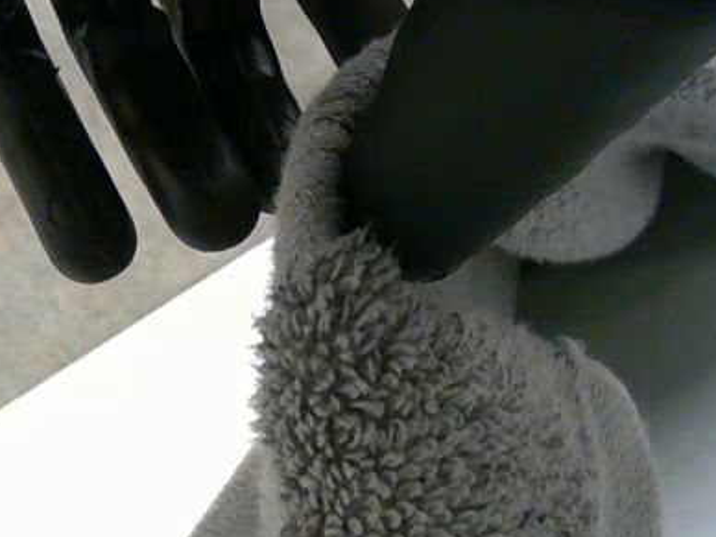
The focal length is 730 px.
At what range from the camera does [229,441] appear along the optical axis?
0.455 m

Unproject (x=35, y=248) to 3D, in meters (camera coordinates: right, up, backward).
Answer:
(-0.316, 0.020, -0.687)

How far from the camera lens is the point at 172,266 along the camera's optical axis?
0.739 m

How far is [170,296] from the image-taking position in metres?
0.745

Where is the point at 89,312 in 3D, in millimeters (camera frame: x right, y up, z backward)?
(-275, -45, -721)

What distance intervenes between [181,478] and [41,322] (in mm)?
347

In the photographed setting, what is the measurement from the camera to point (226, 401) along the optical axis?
19.78 inches

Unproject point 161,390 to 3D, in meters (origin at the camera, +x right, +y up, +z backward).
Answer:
(-0.156, -0.097, -0.565)

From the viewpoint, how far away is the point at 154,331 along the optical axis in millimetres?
690

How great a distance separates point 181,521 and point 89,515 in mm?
90

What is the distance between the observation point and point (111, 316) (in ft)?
2.394

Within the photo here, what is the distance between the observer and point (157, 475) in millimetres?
458

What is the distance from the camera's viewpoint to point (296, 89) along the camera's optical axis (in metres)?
0.738

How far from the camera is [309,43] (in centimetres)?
73.1
